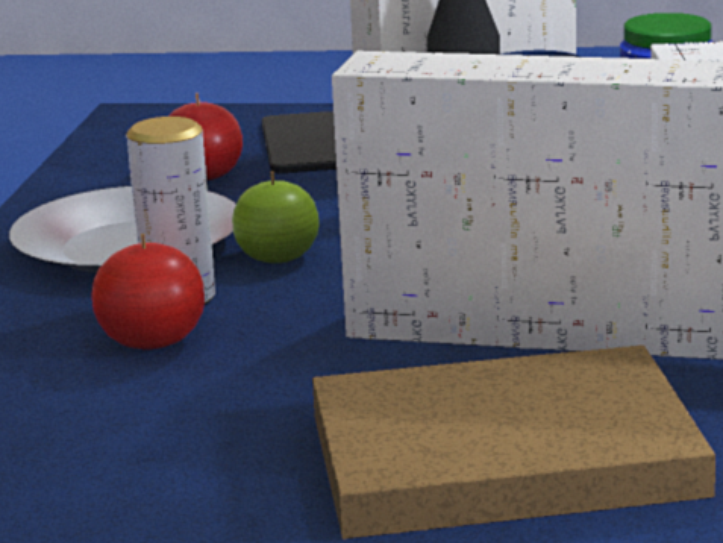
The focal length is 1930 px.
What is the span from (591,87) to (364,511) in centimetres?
33.1

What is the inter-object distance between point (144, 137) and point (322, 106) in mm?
532

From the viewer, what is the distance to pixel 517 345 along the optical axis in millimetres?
1321

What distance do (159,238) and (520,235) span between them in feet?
0.880

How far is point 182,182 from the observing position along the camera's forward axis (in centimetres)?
137.5

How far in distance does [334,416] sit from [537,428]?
12.4cm

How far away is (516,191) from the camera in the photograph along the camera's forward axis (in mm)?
1280

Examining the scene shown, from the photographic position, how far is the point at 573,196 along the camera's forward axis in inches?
50.01

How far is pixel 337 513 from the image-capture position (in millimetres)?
1111

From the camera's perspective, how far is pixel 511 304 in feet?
4.300

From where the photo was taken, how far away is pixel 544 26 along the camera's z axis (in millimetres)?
1661

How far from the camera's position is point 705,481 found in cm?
110.4

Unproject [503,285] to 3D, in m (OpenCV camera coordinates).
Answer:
(0.096, 0.010, 1.307)

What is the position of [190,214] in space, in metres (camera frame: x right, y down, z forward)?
(-0.122, -0.041, 1.386)

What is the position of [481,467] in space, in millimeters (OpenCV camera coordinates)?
(68, 111, 1098)

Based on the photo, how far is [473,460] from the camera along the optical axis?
110.7cm
